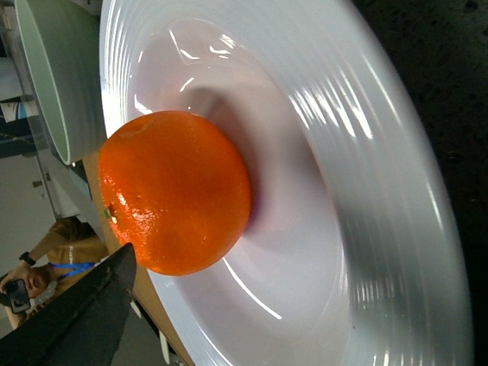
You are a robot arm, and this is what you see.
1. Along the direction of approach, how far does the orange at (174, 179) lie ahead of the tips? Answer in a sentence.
Along the gripper's pointing direction, the orange at (174, 179) lies ahead of the fingertips by 3.6 cm.
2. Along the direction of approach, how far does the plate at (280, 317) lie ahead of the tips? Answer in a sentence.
Along the gripper's pointing direction, the plate at (280, 317) lies ahead of the fingertips by 2.7 cm.
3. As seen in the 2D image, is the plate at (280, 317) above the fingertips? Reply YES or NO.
NO.
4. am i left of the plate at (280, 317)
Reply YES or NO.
YES.
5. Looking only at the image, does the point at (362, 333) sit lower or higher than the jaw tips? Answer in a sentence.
The point at (362, 333) is lower in the image.
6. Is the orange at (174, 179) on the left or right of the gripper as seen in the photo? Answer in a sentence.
Aligning the TCP with the orange at (174, 179) requires a shift to the left.
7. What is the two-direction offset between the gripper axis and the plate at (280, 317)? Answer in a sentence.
The sideways and vertical offset from the gripper's axis to the plate at (280, 317) is 1.1 cm right and 6.4 cm down.
